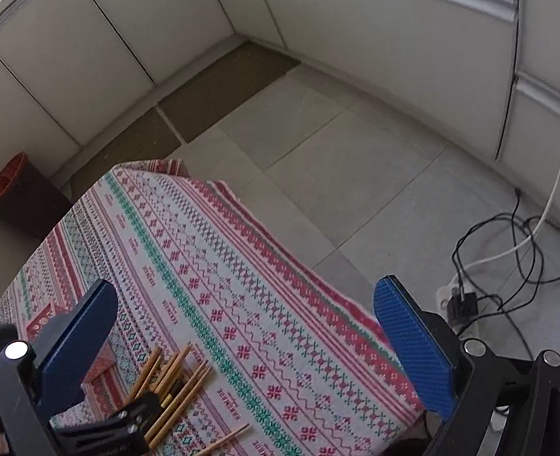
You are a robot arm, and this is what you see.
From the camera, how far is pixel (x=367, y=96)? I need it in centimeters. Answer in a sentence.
Pixel (x=367, y=96) sits 83.4 cm from the camera.
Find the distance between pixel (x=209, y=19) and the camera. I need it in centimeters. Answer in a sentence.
Looking through the camera, pixel (x=209, y=19) is about 106.0 cm away.
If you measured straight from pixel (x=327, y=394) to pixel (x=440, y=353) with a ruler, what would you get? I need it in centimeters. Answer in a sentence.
The 3D distance between pixel (x=327, y=394) and pixel (x=440, y=353) comes to 24.3 cm.
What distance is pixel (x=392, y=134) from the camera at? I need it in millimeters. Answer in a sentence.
Pixel (x=392, y=134) is at a depth of 741 mm.
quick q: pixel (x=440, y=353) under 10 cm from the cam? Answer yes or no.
Yes.
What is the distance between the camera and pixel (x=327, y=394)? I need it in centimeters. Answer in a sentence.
In camera coordinates, pixel (x=327, y=394) has a depth of 28.2 cm.
